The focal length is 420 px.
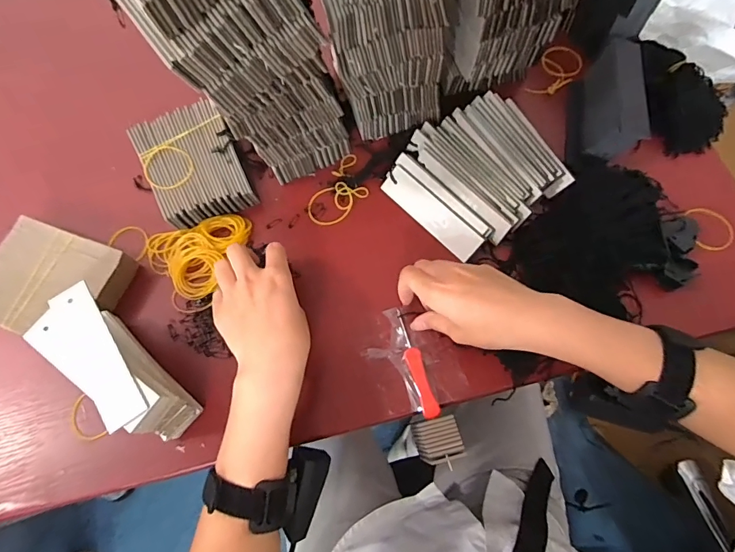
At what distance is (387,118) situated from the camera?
473 millimetres

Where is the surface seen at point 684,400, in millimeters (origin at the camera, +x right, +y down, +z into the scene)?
(226, 89, 302)

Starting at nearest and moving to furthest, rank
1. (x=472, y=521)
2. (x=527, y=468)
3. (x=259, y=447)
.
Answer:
(x=259, y=447) → (x=472, y=521) → (x=527, y=468)

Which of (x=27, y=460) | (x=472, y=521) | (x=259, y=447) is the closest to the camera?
(x=259, y=447)

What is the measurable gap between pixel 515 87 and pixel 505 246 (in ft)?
0.726

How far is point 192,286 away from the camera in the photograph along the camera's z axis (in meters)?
0.434

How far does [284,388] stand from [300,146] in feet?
0.815

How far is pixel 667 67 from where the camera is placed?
0.473m

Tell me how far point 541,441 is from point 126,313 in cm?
56.6

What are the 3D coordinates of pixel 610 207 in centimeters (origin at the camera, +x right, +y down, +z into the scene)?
(22.9, -6.5, 40.0)

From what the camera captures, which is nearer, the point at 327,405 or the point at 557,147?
the point at 327,405

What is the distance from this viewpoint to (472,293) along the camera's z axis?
344 mm

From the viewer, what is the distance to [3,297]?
0.415 metres

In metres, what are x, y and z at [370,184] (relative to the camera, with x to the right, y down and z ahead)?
(0.004, -0.102, 0.472)

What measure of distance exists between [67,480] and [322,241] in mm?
319

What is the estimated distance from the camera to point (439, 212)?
443mm

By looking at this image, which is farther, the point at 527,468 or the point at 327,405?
the point at 527,468

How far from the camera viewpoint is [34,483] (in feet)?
1.225

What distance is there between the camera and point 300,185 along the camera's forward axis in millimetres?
478

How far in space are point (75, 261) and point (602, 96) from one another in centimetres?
56.9

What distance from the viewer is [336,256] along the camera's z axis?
1.473 feet

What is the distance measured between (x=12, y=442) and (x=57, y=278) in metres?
0.152
